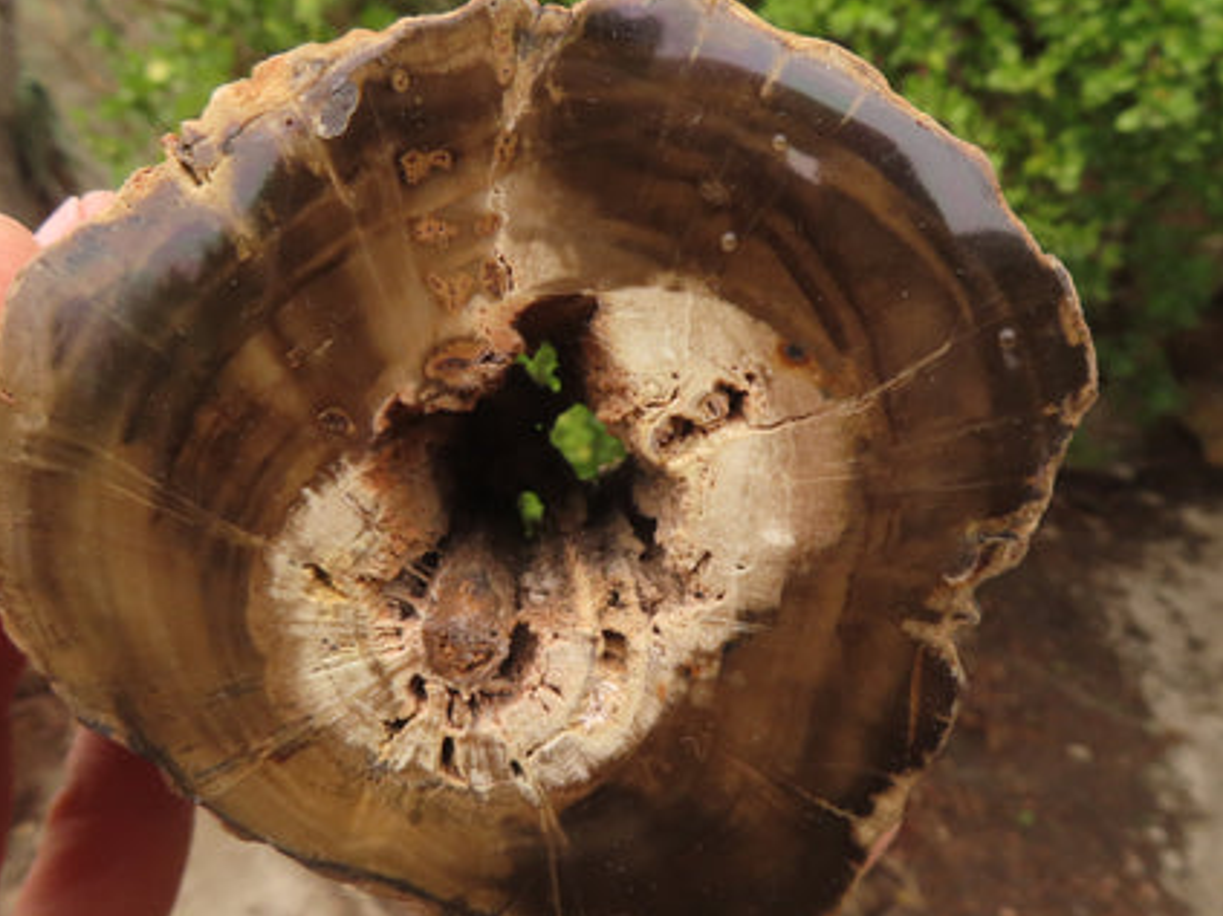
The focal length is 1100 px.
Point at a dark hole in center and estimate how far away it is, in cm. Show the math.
Pixel: (524, 440)
Edge pixels: (498, 536), (568, 296)
Size in pixels = sqrt((568 - 498)^2 + (536 - 296)^2) = 250 px
Real size: about 2.7 cm
Distance = focal length * real size / size in pixels = 1100 * 2.7 / 250 = 11.9 cm
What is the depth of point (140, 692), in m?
0.098
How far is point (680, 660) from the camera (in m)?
0.102
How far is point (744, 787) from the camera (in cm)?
10.6
